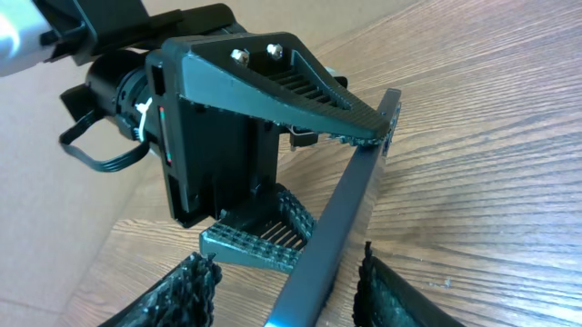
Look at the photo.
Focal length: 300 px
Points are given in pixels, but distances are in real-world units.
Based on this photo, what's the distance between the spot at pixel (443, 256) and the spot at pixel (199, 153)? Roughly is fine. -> Around 21 cm, point to point.
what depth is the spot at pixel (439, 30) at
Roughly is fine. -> Estimated at 38 cm.
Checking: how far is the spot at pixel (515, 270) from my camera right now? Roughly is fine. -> 20 cm from the camera.
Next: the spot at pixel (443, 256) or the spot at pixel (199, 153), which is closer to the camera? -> It's the spot at pixel (199, 153).
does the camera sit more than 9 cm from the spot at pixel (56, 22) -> Yes
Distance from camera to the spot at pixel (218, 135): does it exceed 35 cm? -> No
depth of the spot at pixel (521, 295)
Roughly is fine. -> Approximately 20 cm.
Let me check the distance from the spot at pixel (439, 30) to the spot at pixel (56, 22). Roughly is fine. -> Around 40 cm.
